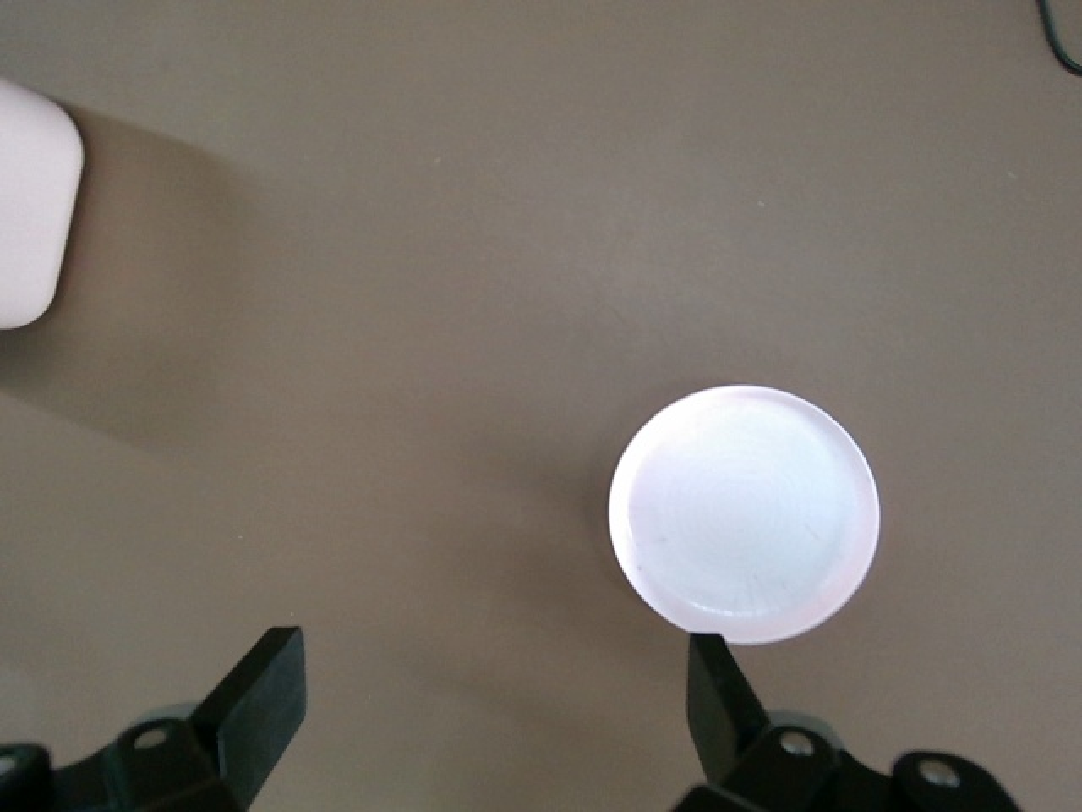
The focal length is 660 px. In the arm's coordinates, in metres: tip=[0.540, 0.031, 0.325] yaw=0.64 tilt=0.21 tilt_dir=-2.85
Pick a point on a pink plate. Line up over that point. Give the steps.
Pink plate: at (743, 513)
Spot straight below the gripper: (615, 467)
Offset right in the picture ≈ 0.093 m
Offset up in the picture ≈ -0.033 m
Picture right, in the arm's axes = (cos(yaw), sin(yaw)) = (cos(0.64), sin(0.64)) = (0.802, 0.597)
Picture up, in the arm's axes = (-sin(yaw), cos(yaw)) = (-0.597, 0.802)
Move = offset right × picture right + offset up × picture up = 0.093 × (0.802, 0.597) + (-0.033) × (-0.597, 0.802) = (0.094, 0.029) m
New position = tip + move = (0.540, 0.031) + (0.094, 0.029) = (0.634, 0.060) m
Length of the move = √(0.094² + 0.029²) = 0.098 m
Lined up already (within 0.02 m)? 0.098 ≥ 0.02, so no
